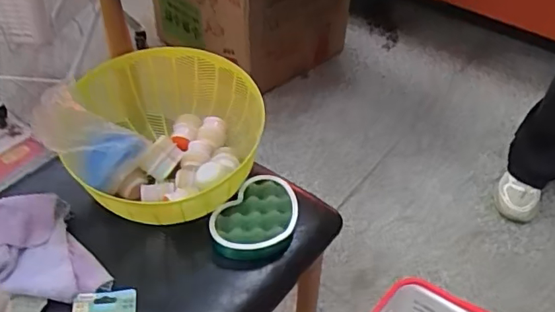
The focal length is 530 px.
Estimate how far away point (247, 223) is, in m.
0.647
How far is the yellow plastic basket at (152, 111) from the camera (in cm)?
68.5
